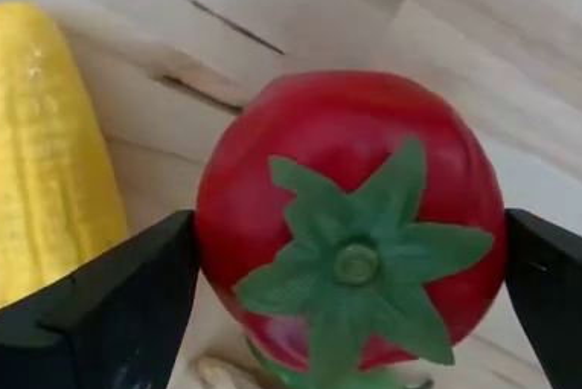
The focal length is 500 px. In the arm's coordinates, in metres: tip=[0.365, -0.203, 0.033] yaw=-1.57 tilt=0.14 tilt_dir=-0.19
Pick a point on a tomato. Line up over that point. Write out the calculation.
Tomato: pixel (342, 221)
Where the gripper would land: (351, 234)
Gap right in the image ≈ -0.004 m
Gap up in the image ≈ 0.012 m
Image right, in the arm's axes = (cos(yaw), sin(yaw)) = (cos(-1.57), sin(-1.57)) = (0.001, -1.000)
Image up, in the arm's axes = (-sin(yaw), cos(yaw)) = (1.000, 0.001)
Move = gap right × image right + gap up × image up = -0.004 × (0.001, -1.000) + 0.012 × (1.000, 0.001) = (0.012, 0.004) m
Target = tip + move = (0.365, -0.203) + (0.012, 0.004) = (0.377, -0.199) m
Length of the move = √(0.012² + 0.004²) = 0.013 m
Lined up to begin with (within 0.02 m)? 0.013 < 0.02, so yes
